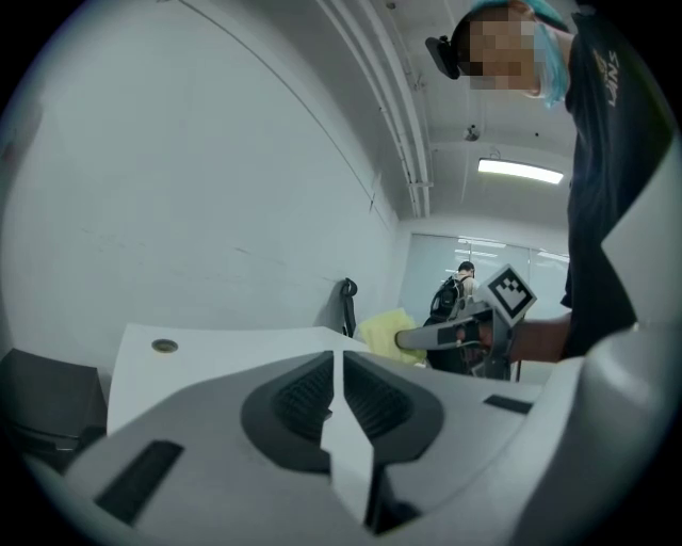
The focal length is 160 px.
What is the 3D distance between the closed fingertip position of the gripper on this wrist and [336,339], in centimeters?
70.2

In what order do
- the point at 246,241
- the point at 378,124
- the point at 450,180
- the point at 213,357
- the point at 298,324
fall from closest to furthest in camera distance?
1. the point at 213,357
2. the point at 246,241
3. the point at 298,324
4. the point at 378,124
5. the point at 450,180

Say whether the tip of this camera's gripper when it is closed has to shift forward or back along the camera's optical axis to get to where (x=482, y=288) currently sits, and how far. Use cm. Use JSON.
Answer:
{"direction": "forward", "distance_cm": 5.0}

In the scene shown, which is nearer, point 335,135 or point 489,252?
point 335,135

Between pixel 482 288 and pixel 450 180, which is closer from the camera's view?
pixel 482 288

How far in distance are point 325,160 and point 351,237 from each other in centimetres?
72.7

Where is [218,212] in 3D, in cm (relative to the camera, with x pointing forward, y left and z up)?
(58.8, 53.9, 26.4)

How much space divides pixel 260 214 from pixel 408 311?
2.547 m

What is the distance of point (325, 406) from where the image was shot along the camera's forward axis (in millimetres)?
89

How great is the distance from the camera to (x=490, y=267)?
2.101 meters

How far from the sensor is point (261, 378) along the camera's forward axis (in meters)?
0.064

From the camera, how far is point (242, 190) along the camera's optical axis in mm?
658

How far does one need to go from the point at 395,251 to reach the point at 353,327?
190.0 centimetres

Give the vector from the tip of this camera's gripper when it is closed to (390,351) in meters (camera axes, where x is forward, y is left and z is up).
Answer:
(0.088, -0.059, -0.053)

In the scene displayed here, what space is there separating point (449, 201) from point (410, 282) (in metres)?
1.711

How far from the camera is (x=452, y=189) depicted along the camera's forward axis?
8.233ft

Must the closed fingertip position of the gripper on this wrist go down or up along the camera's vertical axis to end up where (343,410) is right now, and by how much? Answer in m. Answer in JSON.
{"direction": "down", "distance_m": 0.237}

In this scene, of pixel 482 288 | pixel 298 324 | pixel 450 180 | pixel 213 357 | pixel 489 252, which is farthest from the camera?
pixel 450 180

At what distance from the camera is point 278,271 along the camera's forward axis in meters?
0.917

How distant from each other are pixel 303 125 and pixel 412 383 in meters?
1.342

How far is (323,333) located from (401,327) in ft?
2.167

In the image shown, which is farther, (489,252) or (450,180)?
(450,180)

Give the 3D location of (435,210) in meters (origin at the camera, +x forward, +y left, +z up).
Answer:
(2.616, -1.741, 1.139)

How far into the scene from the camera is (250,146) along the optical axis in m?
0.627

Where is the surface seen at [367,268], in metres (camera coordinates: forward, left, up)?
(1.937, -0.319, 0.049)

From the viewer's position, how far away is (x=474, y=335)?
0.521ft

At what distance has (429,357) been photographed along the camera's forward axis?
0.200 meters
